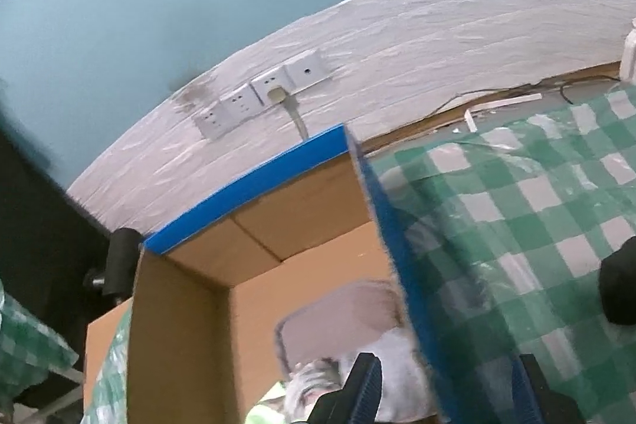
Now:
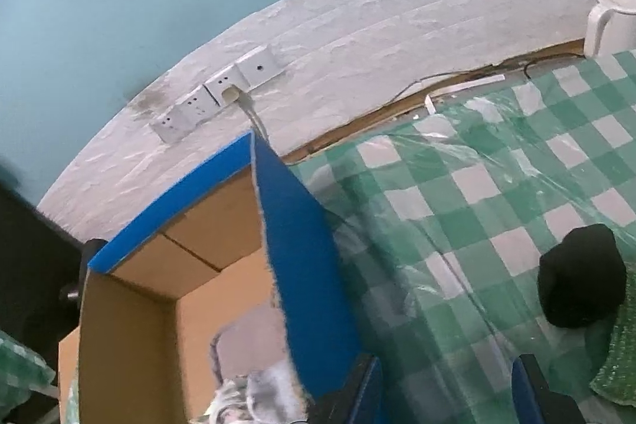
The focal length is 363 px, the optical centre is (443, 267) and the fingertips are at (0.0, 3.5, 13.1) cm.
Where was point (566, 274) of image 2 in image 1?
[624, 277]
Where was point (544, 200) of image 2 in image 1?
[600, 211]
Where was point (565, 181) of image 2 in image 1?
[618, 196]
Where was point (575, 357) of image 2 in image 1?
[630, 350]
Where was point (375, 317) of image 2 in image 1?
[451, 309]
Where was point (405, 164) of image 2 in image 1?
[475, 171]
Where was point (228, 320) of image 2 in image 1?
[294, 307]
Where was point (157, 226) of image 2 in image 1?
[227, 210]
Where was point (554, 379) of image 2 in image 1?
[611, 370]
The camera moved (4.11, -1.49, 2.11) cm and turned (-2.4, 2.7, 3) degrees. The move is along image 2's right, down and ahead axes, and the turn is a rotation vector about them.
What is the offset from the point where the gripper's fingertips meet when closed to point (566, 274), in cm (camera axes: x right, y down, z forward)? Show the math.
Match in image 1: (624, 277)
Lens distortion: too large to triangulate
Estimated depth: about 21.2 cm
Right of the camera: about 7.5 cm
Down from the camera: about 0.4 cm
Offset = (right, down, depth) - fingertips = (7.5, 0.4, 21.2) - (0.0, 3.5, 13.1) = (7.5, -3.1, 8.1) cm
Between the fingers? no
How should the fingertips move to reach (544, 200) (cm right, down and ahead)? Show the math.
Match in image 1: (600, 211)
Lens distortion: too large to triangulate
Estimated depth: about 28.0 cm
Right of the camera: about 8.1 cm
Down from the camera: about -5.4 cm
Offset = (right, down, depth) - fingertips = (8.1, -5.4, 28.0) - (0.0, 3.5, 13.1) = (8.1, -8.9, 14.9) cm
Between the fingers? no
